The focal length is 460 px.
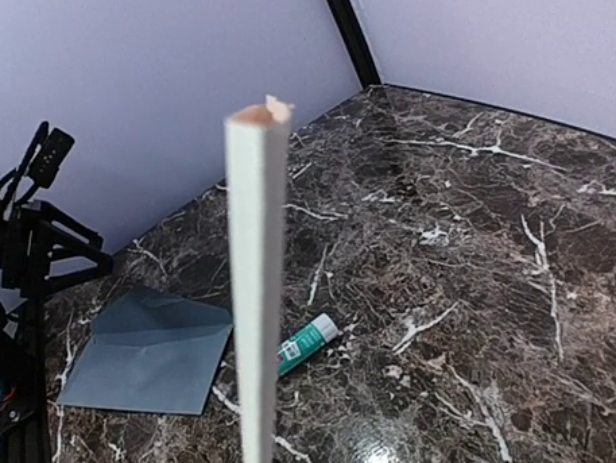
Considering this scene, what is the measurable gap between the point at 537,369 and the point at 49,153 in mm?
436

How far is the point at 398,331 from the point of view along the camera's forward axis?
384mm

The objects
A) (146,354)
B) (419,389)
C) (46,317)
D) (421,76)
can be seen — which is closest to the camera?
(419,389)

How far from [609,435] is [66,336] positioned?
62.5cm

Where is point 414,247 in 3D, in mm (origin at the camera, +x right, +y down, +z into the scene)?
(107, 16, 456)

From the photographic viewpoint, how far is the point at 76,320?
590mm

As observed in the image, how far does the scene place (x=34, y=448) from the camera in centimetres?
41.2

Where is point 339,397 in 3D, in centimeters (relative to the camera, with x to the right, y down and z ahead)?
(2.6, 13.2, 35.3)

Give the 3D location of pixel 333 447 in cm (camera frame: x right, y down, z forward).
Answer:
(2.2, 15.9, 31.8)

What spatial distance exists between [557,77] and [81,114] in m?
0.678

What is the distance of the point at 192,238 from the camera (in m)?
0.643

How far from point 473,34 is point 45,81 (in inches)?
24.82

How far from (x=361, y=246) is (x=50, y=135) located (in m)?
0.328

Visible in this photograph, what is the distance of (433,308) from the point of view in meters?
0.388

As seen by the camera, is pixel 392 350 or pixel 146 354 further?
pixel 146 354

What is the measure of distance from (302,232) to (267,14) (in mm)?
429

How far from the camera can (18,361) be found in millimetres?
502

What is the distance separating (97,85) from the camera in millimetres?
638

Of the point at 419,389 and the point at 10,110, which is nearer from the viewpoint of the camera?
the point at 419,389

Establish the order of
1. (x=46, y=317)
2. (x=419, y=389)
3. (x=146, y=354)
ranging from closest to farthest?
(x=419, y=389)
(x=146, y=354)
(x=46, y=317)

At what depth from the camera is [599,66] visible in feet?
1.459

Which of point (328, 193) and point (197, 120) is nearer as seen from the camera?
point (328, 193)

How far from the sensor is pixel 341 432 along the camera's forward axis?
32.6 cm
